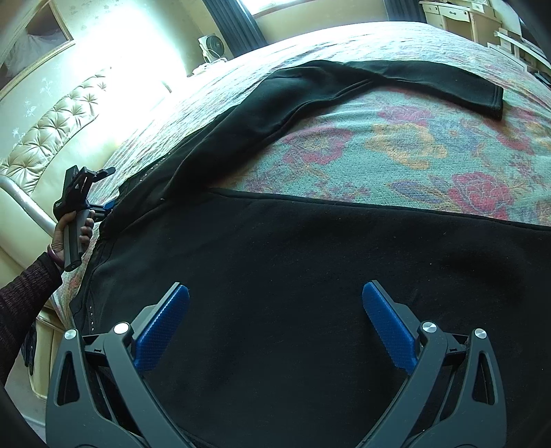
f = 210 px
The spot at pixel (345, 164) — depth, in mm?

approx. 178 millimeters

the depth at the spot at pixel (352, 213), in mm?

approx. 145 millimeters

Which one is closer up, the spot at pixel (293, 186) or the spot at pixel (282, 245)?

the spot at pixel (282, 245)

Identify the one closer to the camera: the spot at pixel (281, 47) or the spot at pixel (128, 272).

the spot at pixel (128, 272)

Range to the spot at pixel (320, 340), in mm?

approx. 106 millimeters

